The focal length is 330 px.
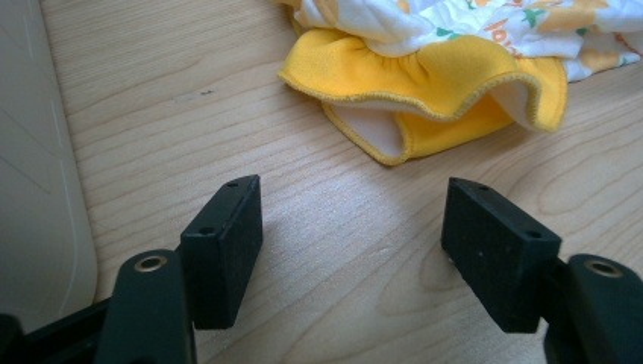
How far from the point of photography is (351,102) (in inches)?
4.37

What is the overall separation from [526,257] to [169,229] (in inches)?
3.95

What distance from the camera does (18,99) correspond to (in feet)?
0.309

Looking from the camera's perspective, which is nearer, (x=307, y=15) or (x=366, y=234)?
(x=366, y=234)

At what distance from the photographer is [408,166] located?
12.1 centimetres

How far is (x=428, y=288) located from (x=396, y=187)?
0.035 meters

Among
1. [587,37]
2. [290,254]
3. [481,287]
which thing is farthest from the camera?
[587,37]

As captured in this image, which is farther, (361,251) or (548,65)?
(548,65)

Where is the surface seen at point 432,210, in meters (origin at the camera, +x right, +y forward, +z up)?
(0.038, 0.112, -0.009)

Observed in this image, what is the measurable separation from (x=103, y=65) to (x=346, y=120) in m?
0.113

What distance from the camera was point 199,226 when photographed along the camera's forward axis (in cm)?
6.7

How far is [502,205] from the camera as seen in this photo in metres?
0.075

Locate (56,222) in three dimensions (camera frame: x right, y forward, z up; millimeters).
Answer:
(-69, 85, -10)

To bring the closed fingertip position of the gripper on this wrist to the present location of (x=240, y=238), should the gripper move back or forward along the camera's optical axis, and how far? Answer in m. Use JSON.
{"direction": "back", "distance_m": 0.038}

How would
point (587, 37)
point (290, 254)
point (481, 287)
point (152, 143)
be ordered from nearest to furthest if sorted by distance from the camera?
point (481, 287), point (290, 254), point (152, 143), point (587, 37)

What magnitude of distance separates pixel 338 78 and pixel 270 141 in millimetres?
35

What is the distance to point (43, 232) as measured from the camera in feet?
0.255

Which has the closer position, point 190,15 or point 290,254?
point 290,254

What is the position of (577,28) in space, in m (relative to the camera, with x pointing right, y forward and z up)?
(0.093, 0.120, 0.057)

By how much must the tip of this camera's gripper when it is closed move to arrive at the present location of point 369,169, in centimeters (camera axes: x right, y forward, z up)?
(0.8, 0.6, 1.2)

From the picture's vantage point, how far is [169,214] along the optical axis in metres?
0.110

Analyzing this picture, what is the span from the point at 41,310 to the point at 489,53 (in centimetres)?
13.0

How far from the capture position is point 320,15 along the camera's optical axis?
124mm

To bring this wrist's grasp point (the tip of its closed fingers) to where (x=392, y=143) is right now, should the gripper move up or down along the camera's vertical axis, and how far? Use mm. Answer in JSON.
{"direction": "up", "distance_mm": 22}

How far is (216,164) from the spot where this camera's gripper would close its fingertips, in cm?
5.1

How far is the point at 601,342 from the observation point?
4.7 centimetres

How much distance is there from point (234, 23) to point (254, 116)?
63 millimetres
